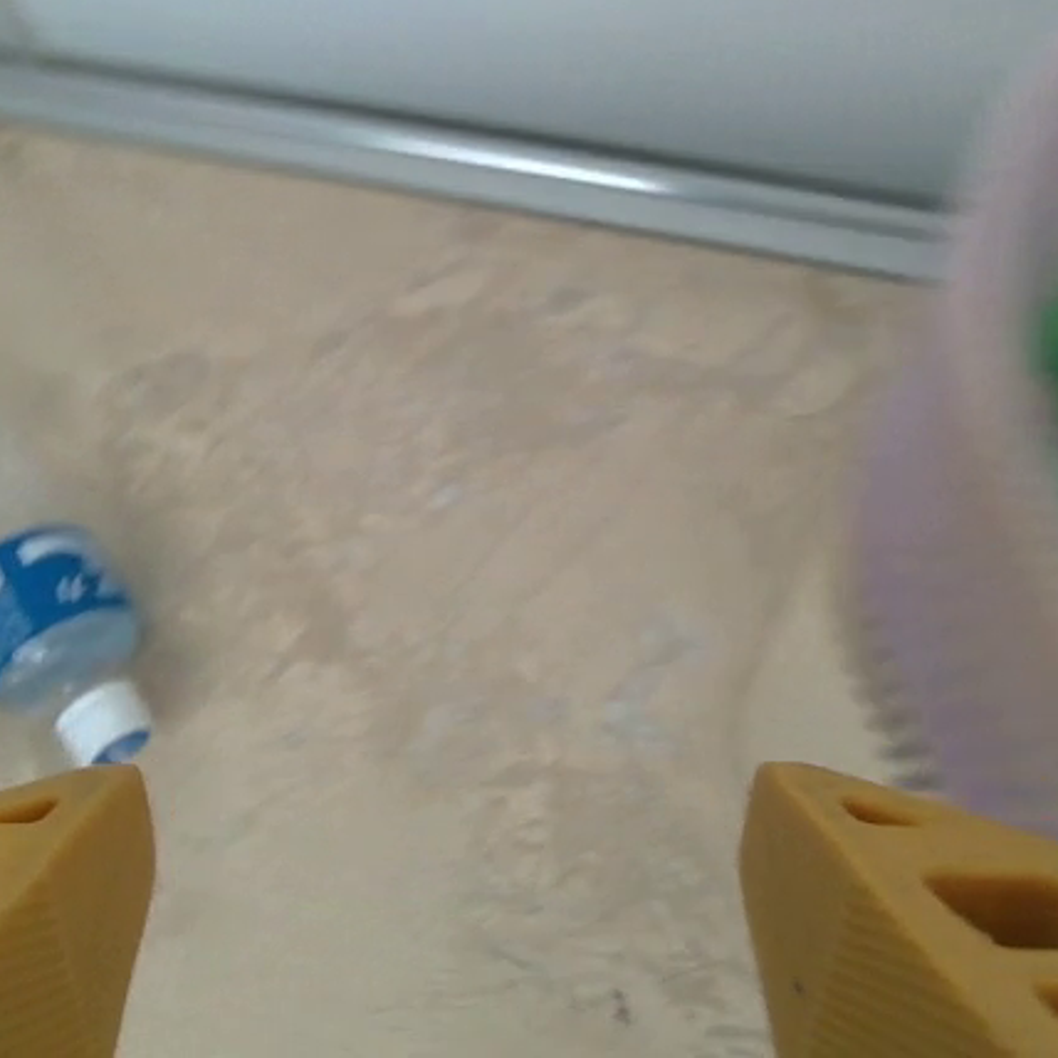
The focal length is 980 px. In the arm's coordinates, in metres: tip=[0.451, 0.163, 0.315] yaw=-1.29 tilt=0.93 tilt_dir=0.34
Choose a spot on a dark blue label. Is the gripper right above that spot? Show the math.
Dark blue label: at (40, 614)
Spot straight below the gripper: (516, 909)
Gap right in the image ~ -0.173 m
Gap up in the image ~ 0.097 m
Image right, in the arm's axes = (cos(yaw), sin(yaw)) = (cos(-1.29), sin(-1.29)) = (0.277, -0.961)
Image up, in the arm's axes = (-sin(yaw), cos(yaw)) = (0.961, 0.277)
Move = gap right * image right + gap up * image up = -0.173 * (0.277, -0.961) + 0.097 * (0.961, 0.277) = (0.045, 0.193) m
New position = tip + move = (0.451, 0.163) + (0.045, 0.193) = (0.496, 0.356) m
Distance to move = sqrt(0.045**2 + 0.193**2) = 0.198 m
Lined up (within 0.02 m)? 0.198 >= 0.02, so no
